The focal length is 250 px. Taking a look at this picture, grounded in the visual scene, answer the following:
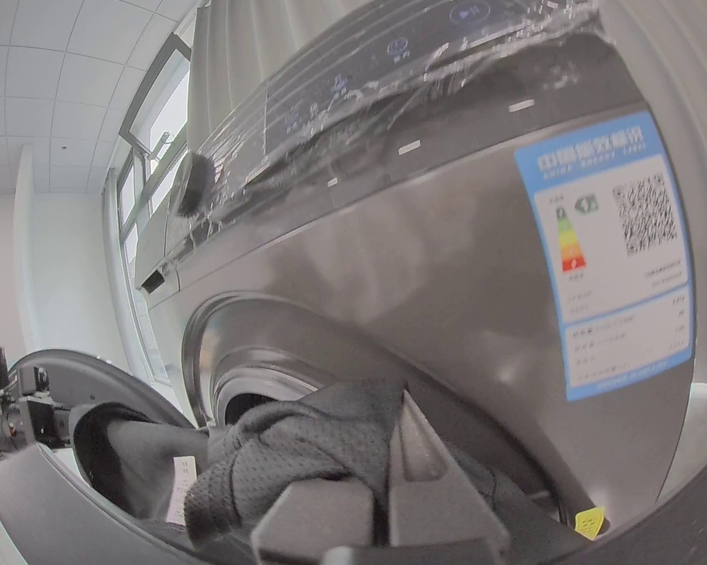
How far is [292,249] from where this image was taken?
143 millimetres

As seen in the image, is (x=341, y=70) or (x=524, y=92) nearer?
(x=524, y=92)

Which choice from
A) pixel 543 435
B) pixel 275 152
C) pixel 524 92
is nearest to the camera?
pixel 524 92

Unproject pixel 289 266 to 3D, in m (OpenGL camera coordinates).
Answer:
(-0.038, 0.009, -0.147)

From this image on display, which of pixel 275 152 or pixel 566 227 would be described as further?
pixel 275 152

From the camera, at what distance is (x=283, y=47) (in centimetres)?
70.2

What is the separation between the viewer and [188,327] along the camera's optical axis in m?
0.256

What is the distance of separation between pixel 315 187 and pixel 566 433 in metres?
0.179

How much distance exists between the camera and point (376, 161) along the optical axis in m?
0.105

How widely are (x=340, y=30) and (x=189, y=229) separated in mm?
192

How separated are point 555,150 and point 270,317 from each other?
19.4 cm

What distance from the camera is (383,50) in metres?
0.087

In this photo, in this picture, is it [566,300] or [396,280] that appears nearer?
[566,300]

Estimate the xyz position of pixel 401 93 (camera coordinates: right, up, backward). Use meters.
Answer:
(0.019, 0.079, -0.085)

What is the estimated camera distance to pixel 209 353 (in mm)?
258

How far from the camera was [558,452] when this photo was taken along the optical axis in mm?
88

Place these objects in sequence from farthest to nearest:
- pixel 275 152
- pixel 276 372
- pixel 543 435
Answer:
1. pixel 276 372
2. pixel 275 152
3. pixel 543 435

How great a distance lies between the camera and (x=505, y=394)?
0.099 m

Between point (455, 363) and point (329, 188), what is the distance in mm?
105

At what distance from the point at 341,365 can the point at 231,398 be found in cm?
16.6

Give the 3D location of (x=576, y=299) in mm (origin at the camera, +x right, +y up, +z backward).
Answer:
(87, -9, -76)

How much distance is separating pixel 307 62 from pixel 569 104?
14.3 centimetres

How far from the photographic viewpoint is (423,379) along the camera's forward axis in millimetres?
124
